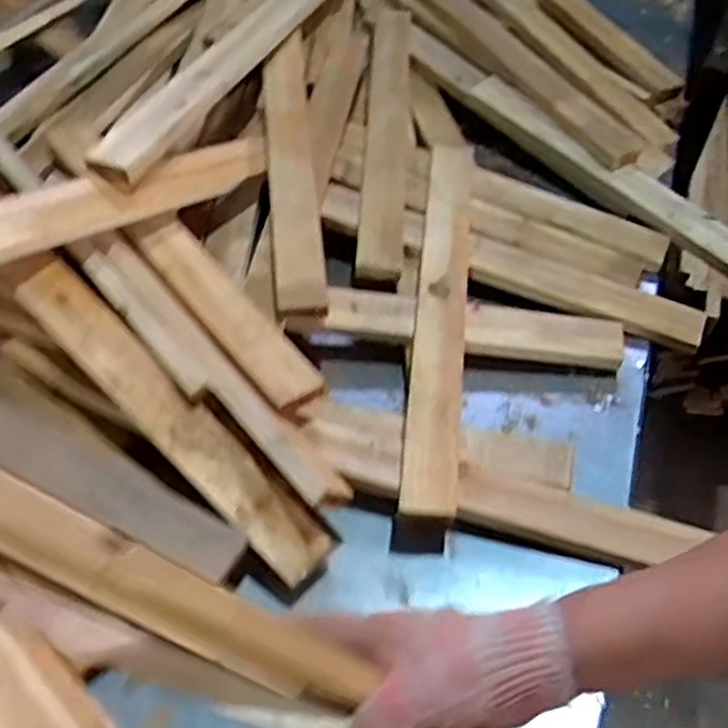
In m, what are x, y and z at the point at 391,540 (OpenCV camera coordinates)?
(0.026, 0.165, 0.694)

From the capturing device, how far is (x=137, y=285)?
0.774 metres

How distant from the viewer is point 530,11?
3.942 feet

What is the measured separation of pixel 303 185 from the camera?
0.904m

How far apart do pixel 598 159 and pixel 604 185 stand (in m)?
0.036

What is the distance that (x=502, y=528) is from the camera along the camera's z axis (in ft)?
2.211

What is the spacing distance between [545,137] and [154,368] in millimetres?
629

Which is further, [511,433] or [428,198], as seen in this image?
[428,198]

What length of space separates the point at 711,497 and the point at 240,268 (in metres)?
1.232

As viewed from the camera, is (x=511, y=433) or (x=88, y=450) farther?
(x=511, y=433)

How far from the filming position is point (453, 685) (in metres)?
0.370

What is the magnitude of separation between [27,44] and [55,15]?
0.209 ft

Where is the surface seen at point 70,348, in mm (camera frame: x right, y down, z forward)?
(-274, -13, 723)

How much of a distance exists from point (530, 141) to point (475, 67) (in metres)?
0.179

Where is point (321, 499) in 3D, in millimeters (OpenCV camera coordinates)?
(-35, 115, 631)

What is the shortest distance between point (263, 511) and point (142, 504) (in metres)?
0.103

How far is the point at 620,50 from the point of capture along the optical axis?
115.0 cm

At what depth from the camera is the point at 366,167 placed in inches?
38.91

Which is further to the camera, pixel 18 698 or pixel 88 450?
pixel 88 450

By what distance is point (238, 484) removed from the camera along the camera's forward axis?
66.2cm

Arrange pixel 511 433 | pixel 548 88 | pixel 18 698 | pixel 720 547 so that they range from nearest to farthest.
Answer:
1. pixel 720 547
2. pixel 18 698
3. pixel 511 433
4. pixel 548 88

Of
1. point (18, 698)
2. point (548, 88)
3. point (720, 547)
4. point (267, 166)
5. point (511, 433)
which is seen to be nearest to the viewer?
point (720, 547)

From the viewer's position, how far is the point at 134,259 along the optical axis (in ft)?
2.633
